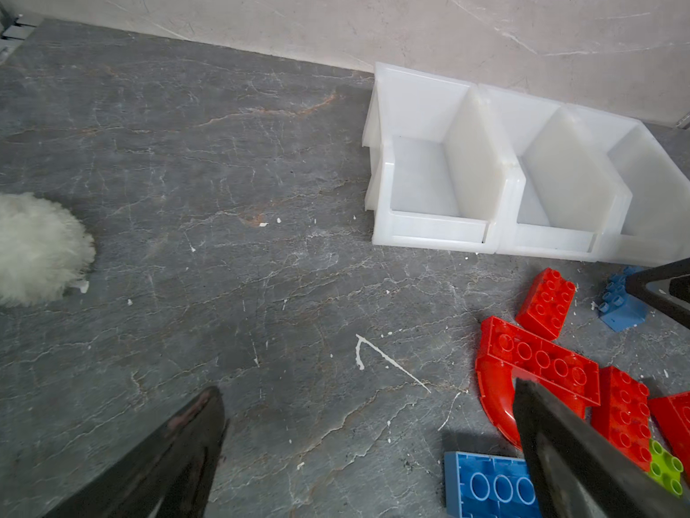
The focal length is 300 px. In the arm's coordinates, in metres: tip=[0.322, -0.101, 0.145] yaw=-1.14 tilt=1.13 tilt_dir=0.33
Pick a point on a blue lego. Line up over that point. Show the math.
Blue lego: pixel (487, 483)
Spot straight below the gripper: (329, 448)
Offset right in the picture ~ 0.098 m
Offset up in the picture ~ -0.019 m
Picture right, in the arm's axes = (cos(yaw), sin(yaw)) = (cos(-1.14), sin(-1.14)) = (0.418, -0.909)
Picture up, in the arm's axes = (-sin(yaw), cos(yaw)) = (0.909, 0.418)
Move = offset right * picture right + offset up * picture up = 0.098 * (0.418, -0.909) + (-0.019) * (0.909, 0.418) = (0.024, -0.097) m
Target = tip + move = (0.322, -0.101) + (0.024, -0.097) = (0.346, -0.198) m
Distance to move = sqrt(0.024**2 + (-0.097)**2) = 0.100 m
Lined up before moving (within 0.02 m)? 0.100 >= 0.02, so no
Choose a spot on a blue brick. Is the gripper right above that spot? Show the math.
Blue brick: pixel (624, 310)
Spot straight below the gripper: (329, 448)
Offset right in the picture ~ 0.273 m
Offset up in the picture ~ 0.102 m
Picture right, in the arm's axes = (cos(yaw), sin(yaw)) = (cos(-1.14), sin(-1.14)) = (0.418, -0.909)
Picture up, in the arm's axes = (-sin(yaw), cos(yaw)) = (0.909, 0.418)
Move = offset right * picture right + offset up * picture up = 0.273 * (0.418, -0.909) + 0.102 * (0.909, 0.418) = (0.207, -0.206) m
Target = tip + move = (0.322, -0.101) + (0.207, -0.206) = (0.529, -0.307) m
Distance to move = sqrt(0.207**2 + (-0.206)**2) = 0.292 m
Lined up (within 0.02 m)? 0.292 >= 0.02, so no
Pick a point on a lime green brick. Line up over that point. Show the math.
Lime green brick: pixel (666, 466)
Spot straight below the gripper: (329, 448)
Offset right in the picture ~ 0.263 m
Offset up in the picture ~ -0.011 m
Picture right, in the arm's axes = (cos(yaw), sin(yaw)) = (cos(-1.14), sin(-1.14)) = (0.418, -0.909)
Picture up, in the arm's axes = (-sin(yaw), cos(yaw)) = (0.909, 0.418)
Move = offset right * picture right + offset up * picture up = 0.263 * (0.418, -0.909) + (-0.011) * (0.909, 0.418) = (0.100, -0.244) m
Target = tip + move = (0.322, -0.101) + (0.100, -0.244) = (0.422, -0.345) m
Distance to move = sqrt(0.100**2 + (-0.244)**2) = 0.264 m
Lined up before moving (within 0.02 m)? 0.264 >= 0.02, so no
